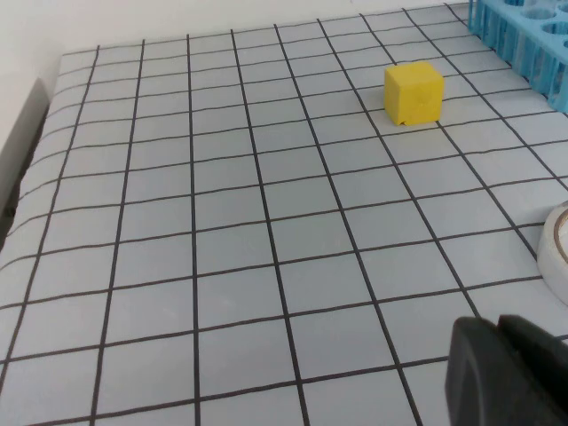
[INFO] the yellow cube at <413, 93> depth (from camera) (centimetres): 44.4
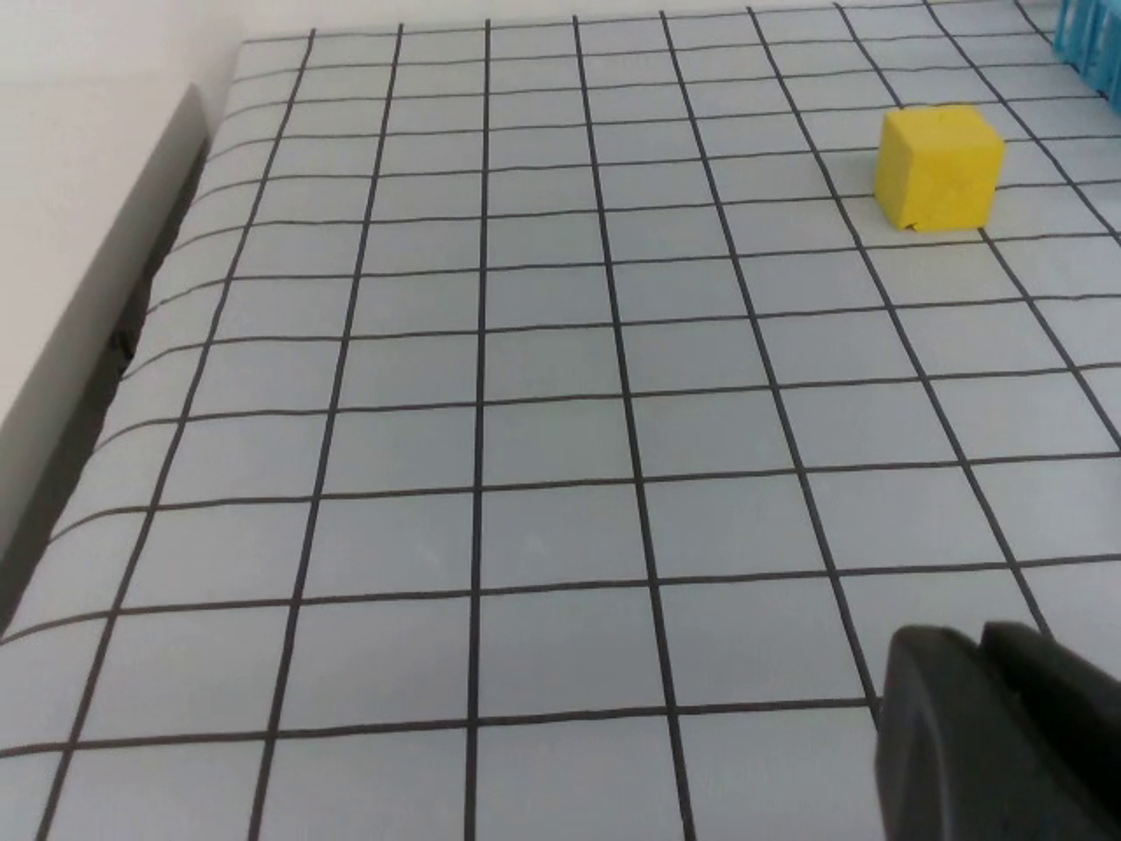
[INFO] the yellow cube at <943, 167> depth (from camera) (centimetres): 43.4
